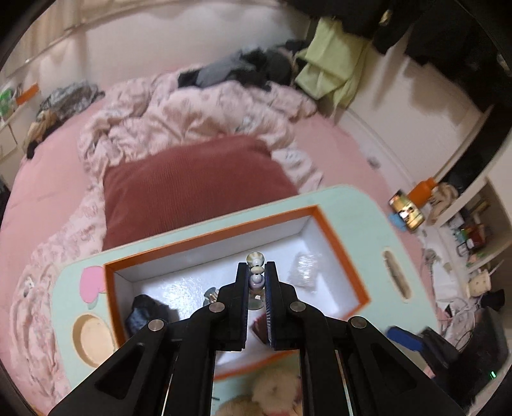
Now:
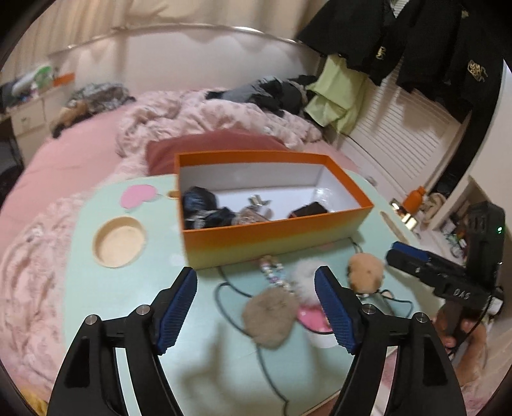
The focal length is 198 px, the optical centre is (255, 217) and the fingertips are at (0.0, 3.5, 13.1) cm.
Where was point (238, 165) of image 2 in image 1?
[190, 251]
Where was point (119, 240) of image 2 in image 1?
[93, 335]
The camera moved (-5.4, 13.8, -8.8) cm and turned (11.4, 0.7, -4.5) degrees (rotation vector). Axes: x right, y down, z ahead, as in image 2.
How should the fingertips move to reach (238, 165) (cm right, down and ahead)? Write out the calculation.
Match in image 1: (190, 251)
Lens distortion: small
Without the rotation = (190, 251) rotated by (-11.4, -0.7, 4.5) degrees = (179, 288)
Parallax in y = 288 - 165 = 123 px
Pixels from centre = 288 - 217 = 71 px
Depth = (focal length * move down - pixels from centre * move ahead) / parallax = (198 * 13.8 - 71 * (-8.8)) / 123 = (2732.4 - (-624.8)) / 123 = 3357.2 / 123 = 27.3 cm
Right of the camera ~ -2.4 cm
Down from the camera ~ -7.4 cm
Offset = (right, down, depth) - fingertips = (-2.4, -7.4, 27.3) - (0.0, 3.5, 13.1) = (-2.4, -10.9, 14.2) cm
Between the fingers? no
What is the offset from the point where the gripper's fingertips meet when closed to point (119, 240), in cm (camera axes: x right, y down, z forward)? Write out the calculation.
Match in image 1: (93, 335)
Lens distortion: too large to triangulate
Depth by eye ~ 21.2 cm
Right of the camera ~ -17.7 cm
Down from the camera ~ 2.9 cm
Offset = (right, down, depth) - fingertips = (-17.7, 2.9, 21.2) - (0.0, 3.5, 13.1) = (-17.7, -0.6, 8.1) cm
Between the fingers? no
